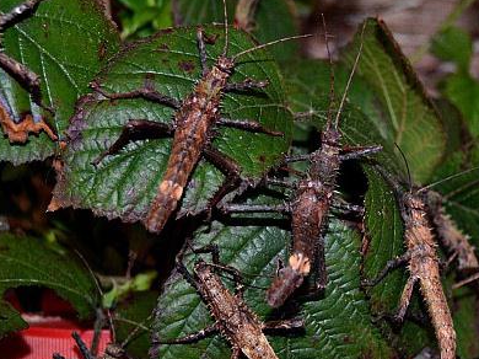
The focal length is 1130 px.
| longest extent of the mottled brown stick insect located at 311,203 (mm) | 71 |
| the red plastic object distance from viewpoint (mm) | 327 |
